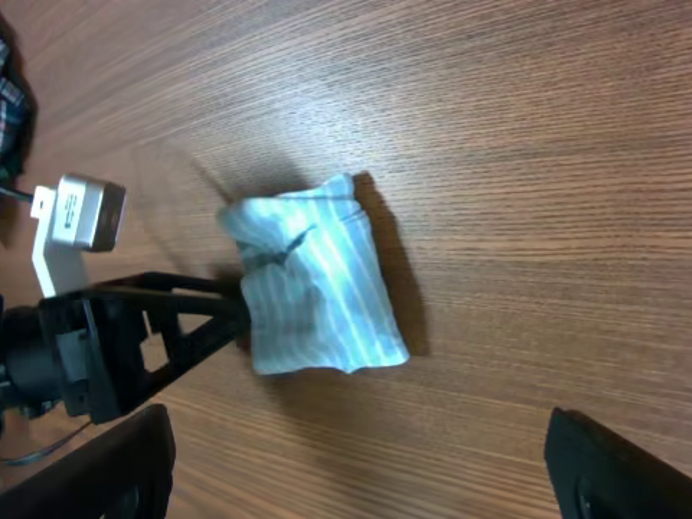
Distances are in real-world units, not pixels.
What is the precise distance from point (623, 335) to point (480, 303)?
0.07 metres

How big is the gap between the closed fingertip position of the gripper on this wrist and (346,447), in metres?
0.27

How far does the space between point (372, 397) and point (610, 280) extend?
0.17 meters

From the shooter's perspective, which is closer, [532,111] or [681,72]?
[681,72]

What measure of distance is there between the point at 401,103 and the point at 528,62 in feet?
0.23

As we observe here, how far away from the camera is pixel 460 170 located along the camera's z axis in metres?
0.25

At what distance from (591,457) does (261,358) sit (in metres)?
0.26

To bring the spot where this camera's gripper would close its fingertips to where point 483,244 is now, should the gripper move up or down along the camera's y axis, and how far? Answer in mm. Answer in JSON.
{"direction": "up", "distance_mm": 43}

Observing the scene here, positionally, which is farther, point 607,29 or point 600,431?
point 607,29

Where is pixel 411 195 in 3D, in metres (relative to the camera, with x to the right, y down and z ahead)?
(0.038, -0.037, 0.266)

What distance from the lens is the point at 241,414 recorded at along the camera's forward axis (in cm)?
40.5

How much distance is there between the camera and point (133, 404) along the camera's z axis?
0.774 feet

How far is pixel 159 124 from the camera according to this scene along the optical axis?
377mm

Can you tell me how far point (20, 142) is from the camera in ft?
1.68

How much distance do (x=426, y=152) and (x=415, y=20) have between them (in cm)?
6.7

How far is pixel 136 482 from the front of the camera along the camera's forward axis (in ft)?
0.27

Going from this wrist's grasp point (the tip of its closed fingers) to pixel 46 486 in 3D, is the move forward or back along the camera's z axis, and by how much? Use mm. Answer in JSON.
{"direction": "back", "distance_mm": 32}

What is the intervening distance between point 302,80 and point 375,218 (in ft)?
0.32

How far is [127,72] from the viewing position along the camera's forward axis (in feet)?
1.26

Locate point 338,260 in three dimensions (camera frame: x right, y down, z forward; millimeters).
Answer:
(-4, 0, 277)

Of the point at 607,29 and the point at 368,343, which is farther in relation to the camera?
the point at 368,343

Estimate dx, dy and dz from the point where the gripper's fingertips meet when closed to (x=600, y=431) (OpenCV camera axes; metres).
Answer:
(0.038, -0.005, -0.018)

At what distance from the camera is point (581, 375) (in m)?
0.23

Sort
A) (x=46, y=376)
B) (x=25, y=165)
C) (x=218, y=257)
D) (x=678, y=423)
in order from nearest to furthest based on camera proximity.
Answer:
(x=678, y=423) → (x=46, y=376) → (x=218, y=257) → (x=25, y=165)

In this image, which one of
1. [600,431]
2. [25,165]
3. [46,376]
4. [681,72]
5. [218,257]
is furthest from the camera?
[25,165]

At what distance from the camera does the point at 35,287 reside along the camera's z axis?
579 mm

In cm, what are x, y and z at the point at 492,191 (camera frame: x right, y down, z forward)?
(7.6, -3.5, 23.9)
